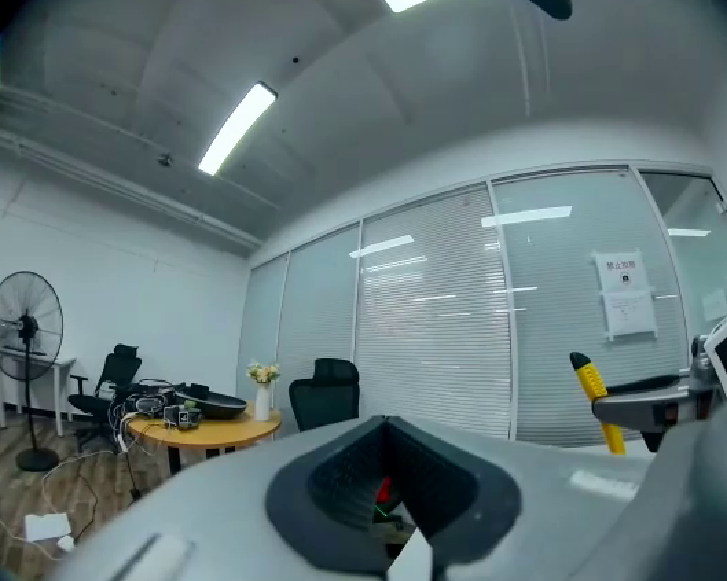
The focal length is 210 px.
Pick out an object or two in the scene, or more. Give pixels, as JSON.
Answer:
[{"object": "glass wall", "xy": [544, 331]}, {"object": "posted sheet", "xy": [625, 293]}]

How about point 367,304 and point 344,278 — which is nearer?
point 367,304

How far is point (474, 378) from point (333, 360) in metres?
0.838

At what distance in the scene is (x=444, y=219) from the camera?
1353mm

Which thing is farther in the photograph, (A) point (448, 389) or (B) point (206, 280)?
(B) point (206, 280)

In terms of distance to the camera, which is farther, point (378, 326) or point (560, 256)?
point (378, 326)

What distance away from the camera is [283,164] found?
2.514 meters

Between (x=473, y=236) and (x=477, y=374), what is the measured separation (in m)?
0.835

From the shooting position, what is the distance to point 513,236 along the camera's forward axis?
3.431 feet

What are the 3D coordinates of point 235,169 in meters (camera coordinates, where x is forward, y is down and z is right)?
(2.536, -1.711, -1.789)

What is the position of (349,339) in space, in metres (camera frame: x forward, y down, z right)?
(1.530, 0.371, -0.107)

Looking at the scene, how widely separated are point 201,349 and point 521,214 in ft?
11.622

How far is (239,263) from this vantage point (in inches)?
118.24

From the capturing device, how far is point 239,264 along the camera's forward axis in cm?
299.6

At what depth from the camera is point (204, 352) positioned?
2322 mm

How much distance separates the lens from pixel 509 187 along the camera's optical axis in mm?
1129

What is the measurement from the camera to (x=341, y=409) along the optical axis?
46.53 inches

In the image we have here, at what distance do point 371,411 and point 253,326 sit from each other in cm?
194.3
